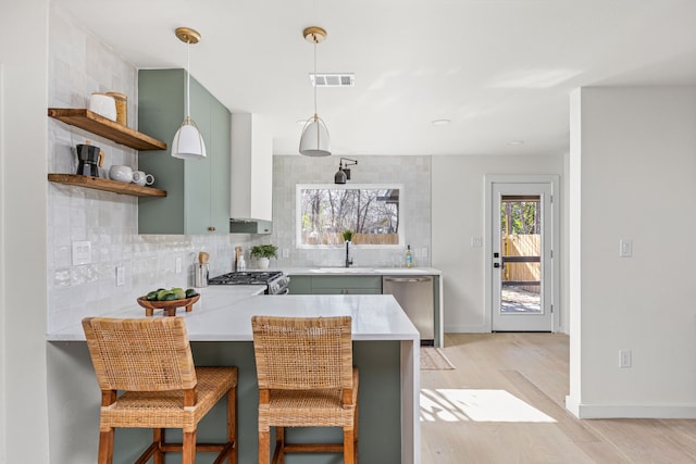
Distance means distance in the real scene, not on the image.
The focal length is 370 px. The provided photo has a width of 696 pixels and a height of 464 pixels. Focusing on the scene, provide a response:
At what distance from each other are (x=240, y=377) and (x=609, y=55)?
8.93 ft

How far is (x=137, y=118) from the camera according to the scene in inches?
89.7

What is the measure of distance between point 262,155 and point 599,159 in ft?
9.02

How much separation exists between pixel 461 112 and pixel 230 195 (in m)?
2.10

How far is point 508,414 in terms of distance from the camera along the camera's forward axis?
2719 mm

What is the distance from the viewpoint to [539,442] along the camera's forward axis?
2.36 meters

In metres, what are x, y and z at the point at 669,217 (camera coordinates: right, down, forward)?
(2.28, -0.10, 2.66)

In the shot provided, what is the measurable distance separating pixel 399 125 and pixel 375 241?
1830mm

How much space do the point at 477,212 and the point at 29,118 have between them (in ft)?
14.9

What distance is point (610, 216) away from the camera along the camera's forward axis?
8.78 feet

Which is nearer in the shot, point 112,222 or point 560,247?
point 112,222

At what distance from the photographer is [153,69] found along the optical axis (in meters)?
2.29

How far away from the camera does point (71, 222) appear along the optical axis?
1.76 m

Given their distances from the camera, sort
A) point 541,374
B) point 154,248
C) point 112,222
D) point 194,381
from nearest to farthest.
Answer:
point 194,381 → point 112,222 → point 154,248 → point 541,374

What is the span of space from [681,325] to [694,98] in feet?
5.28

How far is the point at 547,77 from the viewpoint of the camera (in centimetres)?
246

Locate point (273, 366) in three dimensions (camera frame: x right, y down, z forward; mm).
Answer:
(-291, 527, 1464)

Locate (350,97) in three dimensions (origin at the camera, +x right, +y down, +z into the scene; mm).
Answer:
(20, -995, 2766)

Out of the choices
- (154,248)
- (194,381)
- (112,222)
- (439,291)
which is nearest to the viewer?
(194,381)

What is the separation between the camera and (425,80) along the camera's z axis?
8.14 feet

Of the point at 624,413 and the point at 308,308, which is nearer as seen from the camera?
the point at 308,308

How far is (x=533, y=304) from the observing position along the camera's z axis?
16.2ft

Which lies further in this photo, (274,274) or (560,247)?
(560,247)
